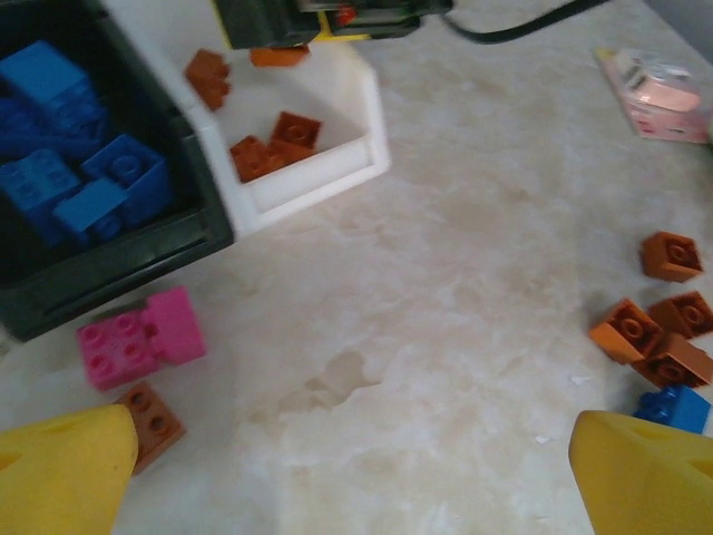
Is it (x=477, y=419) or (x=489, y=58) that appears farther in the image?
(x=489, y=58)

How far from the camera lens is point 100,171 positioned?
24.5 centimetres

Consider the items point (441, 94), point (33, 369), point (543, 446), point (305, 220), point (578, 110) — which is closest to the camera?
point (33, 369)

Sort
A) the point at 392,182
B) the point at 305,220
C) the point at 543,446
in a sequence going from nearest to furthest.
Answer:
the point at 543,446 → the point at 305,220 → the point at 392,182

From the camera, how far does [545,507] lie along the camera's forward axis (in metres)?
0.25

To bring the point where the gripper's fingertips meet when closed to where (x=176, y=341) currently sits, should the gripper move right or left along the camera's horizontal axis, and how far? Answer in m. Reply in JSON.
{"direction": "left", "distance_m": 0.088}

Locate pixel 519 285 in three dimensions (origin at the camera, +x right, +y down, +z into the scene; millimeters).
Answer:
(124, 11, 318)

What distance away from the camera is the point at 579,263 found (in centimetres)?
33.9

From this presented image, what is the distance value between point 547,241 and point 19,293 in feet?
1.12

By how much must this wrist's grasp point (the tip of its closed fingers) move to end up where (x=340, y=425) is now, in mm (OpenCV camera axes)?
(-6, 53, 154)

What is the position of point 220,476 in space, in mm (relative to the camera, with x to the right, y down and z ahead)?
(-66, 106, 224)

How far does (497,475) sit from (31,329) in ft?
0.85

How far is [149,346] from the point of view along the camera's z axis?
0.743 feet

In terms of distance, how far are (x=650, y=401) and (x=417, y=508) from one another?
0.558ft

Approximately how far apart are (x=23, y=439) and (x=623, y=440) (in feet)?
0.34

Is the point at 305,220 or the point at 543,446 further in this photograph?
the point at 305,220

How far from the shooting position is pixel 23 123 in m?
0.26

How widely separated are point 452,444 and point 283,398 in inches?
4.02

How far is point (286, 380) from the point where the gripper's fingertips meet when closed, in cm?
16.7

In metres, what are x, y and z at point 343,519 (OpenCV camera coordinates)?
(-0.003, 0.129, 0.225)

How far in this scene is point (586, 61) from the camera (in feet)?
1.58

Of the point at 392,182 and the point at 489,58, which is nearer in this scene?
the point at 392,182

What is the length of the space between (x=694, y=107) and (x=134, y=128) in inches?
21.64

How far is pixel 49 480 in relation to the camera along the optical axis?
0.227ft

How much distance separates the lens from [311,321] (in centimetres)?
27.4

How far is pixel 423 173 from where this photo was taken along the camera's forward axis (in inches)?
13.86

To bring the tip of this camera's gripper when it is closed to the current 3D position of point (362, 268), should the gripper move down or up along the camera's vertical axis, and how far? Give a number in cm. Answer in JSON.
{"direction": "up", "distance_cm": 3.6}
